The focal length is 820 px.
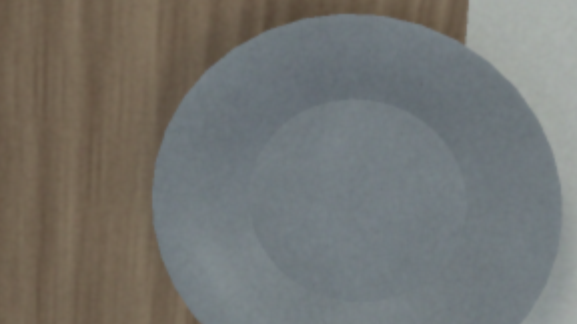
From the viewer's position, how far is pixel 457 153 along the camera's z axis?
0.30 metres

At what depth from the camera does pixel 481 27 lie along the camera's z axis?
29.1 cm

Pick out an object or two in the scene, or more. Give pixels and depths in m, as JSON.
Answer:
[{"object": "plate", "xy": [357, 205], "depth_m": 0.314}]

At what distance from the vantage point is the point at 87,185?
0.34 m

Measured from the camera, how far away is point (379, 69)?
0.29m

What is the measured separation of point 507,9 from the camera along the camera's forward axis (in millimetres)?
287

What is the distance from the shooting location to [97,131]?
12.88 inches
